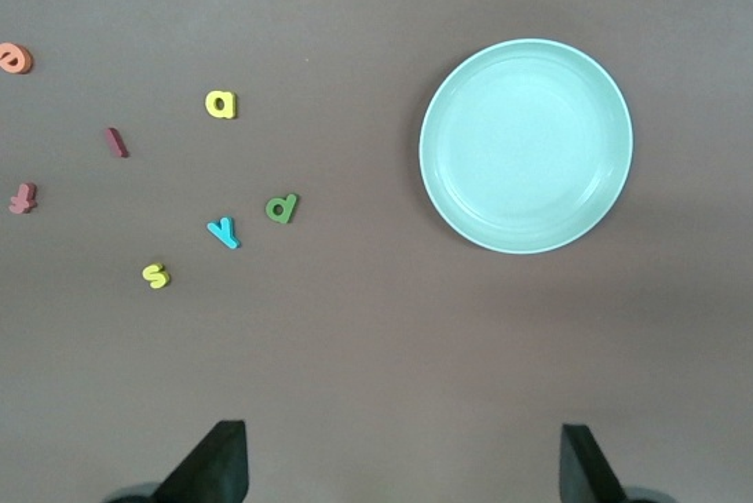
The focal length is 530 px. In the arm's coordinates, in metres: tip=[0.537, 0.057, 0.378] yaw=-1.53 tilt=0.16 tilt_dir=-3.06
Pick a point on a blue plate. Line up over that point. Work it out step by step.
Blue plate: pixel (527, 139)
Where the gripper would land: (426, 198)
Gap right in the picture ≈ 0.097 m
Gap up in the picture ≈ 0.058 m
Picture right, in the arm's axes = (cos(yaw), sin(yaw)) = (cos(-1.53), sin(-1.53)) = (0.041, -0.999)
Picture up, in the arm's axes = (-sin(yaw), cos(yaw)) = (0.999, 0.041)
Move = gap right · picture right + gap up · picture up = 0.097 · (0.041, -0.999) + 0.058 · (0.999, 0.041) = (0.062, -0.095) m
Goal = tip + move = (0.537, 0.057) + (0.062, -0.095) = (0.599, -0.038) m
Length of the move = √(0.062² + (-0.095)²) = 0.113 m
Lined up before moving (within 0.02 m)? 0.113 ≥ 0.02, so no
